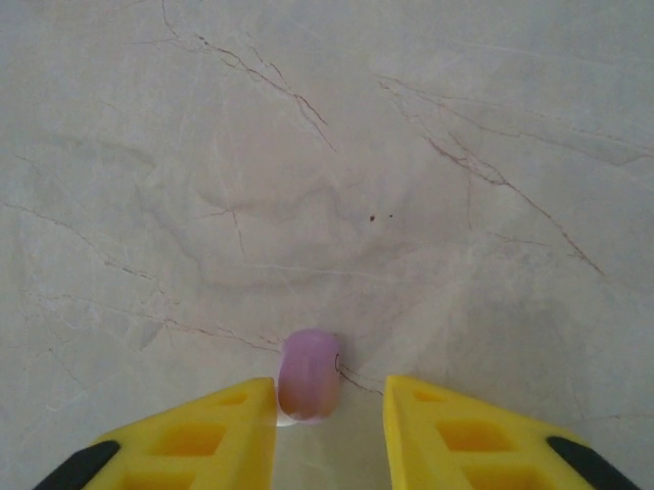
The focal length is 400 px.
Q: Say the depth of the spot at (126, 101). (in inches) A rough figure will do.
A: 6 in
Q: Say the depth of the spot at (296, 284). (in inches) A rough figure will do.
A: 4 in
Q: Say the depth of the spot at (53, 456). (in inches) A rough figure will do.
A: 5 in
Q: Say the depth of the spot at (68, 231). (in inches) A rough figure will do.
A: 6 in
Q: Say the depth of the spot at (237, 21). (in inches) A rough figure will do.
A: 6 in
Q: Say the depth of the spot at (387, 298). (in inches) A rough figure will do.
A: 4 in
